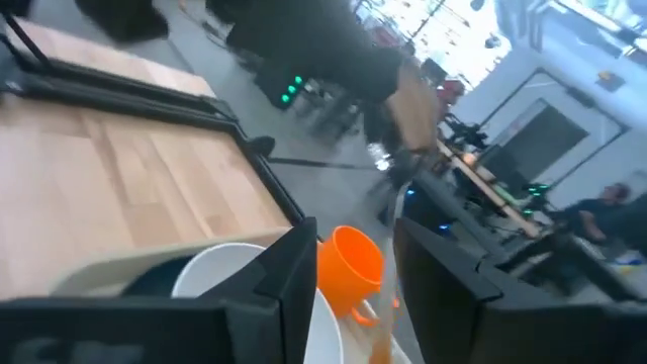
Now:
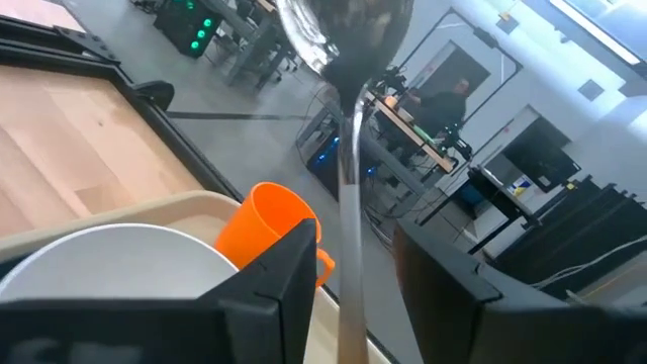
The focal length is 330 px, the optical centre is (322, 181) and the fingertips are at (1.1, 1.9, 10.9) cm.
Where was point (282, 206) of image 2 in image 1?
[360, 250]
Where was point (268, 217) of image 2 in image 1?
[349, 258]
